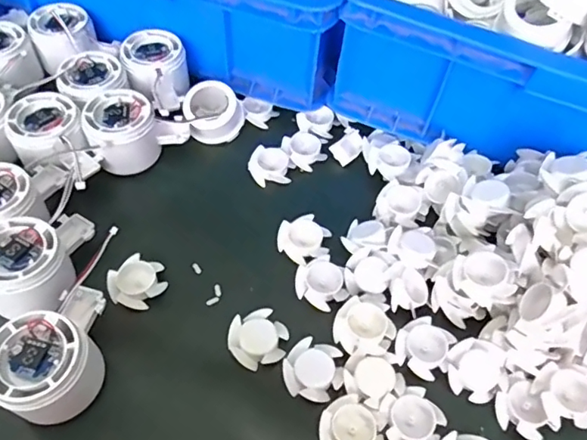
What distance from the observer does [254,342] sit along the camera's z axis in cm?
35.9

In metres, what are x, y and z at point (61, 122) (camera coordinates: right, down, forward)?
(-0.188, -0.079, 0.422)

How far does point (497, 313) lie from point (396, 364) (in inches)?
3.31

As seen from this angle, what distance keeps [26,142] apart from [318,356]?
282mm

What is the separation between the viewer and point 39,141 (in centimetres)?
41.0

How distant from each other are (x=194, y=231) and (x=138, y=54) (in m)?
0.180

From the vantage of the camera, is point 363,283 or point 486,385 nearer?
point 486,385

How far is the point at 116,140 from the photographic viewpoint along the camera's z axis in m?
0.421

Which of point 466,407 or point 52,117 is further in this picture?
point 52,117

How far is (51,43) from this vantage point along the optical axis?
490 millimetres

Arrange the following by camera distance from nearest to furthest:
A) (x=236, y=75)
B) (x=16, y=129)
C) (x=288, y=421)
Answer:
1. (x=288, y=421)
2. (x=16, y=129)
3. (x=236, y=75)

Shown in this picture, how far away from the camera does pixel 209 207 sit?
0.447 m

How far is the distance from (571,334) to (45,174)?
1.330 feet

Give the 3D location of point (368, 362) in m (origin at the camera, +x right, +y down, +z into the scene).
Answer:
(0.050, 0.096, 0.352)

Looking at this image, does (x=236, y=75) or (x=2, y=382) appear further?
(x=236, y=75)

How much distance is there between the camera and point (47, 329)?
1.037 ft

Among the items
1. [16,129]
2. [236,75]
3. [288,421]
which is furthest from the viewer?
[236,75]

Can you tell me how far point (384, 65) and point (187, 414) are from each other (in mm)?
308

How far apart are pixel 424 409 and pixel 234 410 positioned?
12.4cm

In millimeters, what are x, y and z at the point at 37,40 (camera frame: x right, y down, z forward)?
(-239, -168, 487)

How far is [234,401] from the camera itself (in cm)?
34.5

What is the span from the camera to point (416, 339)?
0.368 meters

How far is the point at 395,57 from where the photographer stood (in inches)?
16.59
